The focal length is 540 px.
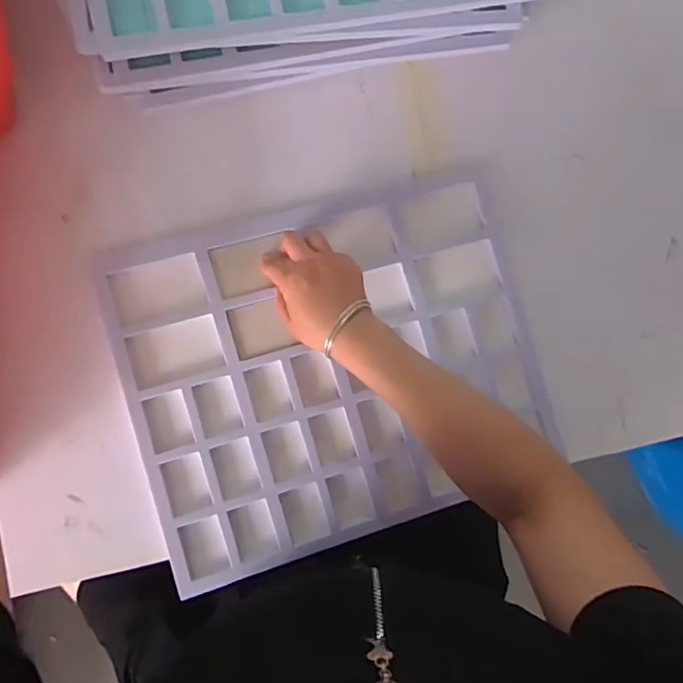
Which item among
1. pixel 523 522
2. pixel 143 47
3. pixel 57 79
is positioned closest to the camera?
pixel 523 522

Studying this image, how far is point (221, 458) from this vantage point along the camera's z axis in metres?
0.552

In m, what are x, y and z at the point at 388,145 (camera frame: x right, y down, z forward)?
(0.054, -0.222, 0.609)

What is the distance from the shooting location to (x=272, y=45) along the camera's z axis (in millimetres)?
509

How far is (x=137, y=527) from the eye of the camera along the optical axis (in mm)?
532

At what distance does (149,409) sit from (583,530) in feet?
1.322

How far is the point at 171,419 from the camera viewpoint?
0.541 meters

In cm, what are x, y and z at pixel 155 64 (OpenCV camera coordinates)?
(-17.8, -26.5, 51.4)

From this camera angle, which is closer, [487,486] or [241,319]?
[487,486]

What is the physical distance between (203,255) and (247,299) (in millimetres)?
63

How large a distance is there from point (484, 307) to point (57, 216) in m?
0.451

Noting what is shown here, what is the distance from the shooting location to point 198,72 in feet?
1.724

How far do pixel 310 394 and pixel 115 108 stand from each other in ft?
1.151

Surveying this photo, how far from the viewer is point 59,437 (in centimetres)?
53.1

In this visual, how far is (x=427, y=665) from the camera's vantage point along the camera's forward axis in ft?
1.630

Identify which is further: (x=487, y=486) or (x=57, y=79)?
(x=57, y=79)

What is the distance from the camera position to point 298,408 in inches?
21.94

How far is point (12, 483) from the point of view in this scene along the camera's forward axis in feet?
1.719

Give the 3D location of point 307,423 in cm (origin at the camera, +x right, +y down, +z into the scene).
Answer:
(-3.6, 8.6, 55.9)

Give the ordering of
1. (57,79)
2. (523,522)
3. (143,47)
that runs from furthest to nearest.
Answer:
1. (57,79)
2. (143,47)
3. (523,522)

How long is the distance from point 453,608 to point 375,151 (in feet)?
1.596

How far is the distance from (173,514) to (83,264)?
26.5 centimetres

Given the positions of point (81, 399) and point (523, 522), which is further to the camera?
point (81, 399)
